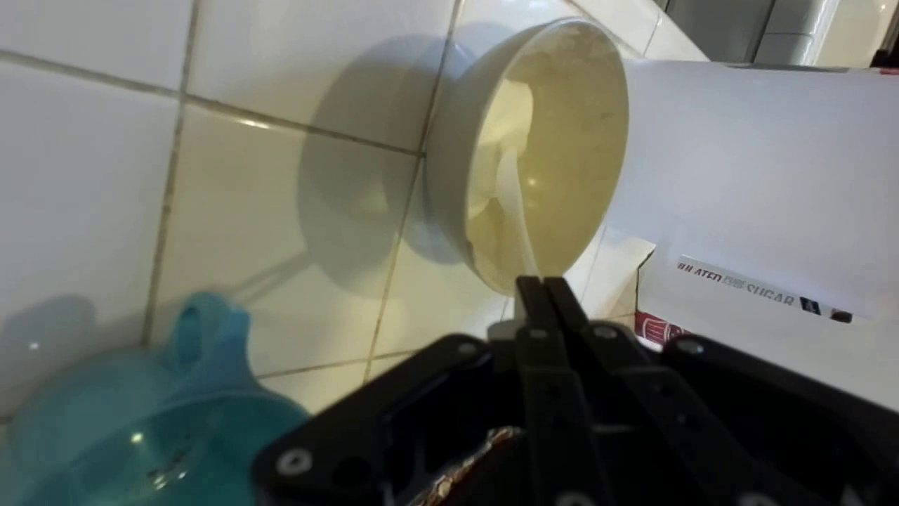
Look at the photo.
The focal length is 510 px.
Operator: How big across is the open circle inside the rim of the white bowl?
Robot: 0.112 metres.
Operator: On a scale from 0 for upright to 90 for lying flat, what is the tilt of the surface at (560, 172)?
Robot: 26°.
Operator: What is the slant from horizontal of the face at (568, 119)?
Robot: 65°.
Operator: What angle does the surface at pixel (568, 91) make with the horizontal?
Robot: 66°.
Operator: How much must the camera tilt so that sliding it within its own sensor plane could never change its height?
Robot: 51°.
